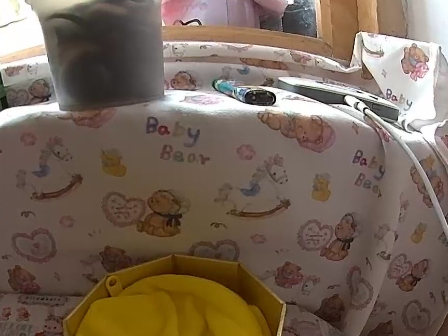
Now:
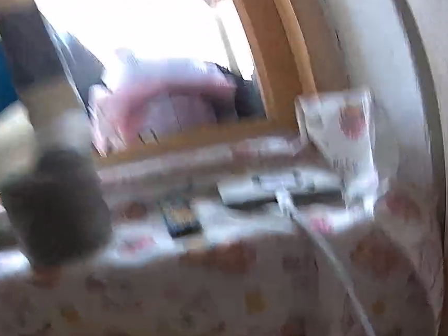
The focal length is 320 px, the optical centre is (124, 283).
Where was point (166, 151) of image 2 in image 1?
[214, 39]
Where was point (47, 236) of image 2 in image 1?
[98, 73]
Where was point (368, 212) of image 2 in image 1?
[429, 139]
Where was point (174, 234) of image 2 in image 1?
[245, 97]
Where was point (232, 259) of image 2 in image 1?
[311, 133]
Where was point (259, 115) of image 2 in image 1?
[309, 36]
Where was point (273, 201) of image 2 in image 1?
[340, 102]
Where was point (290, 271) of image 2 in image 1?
[358, 166]
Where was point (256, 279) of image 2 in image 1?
[328, 163]
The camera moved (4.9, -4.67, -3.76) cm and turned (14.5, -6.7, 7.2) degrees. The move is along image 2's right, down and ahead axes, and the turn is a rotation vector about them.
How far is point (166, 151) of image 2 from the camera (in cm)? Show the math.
Same point in image 1: (214, 39)
Lens distortion: too large to triangulate
Depth by eye ≈ 31.4 cm
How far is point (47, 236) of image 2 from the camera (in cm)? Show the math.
Same point in image 1: (98, 73)
Lens distortion: too large to triangulate
Depth by eye ≈ 23.1 cm
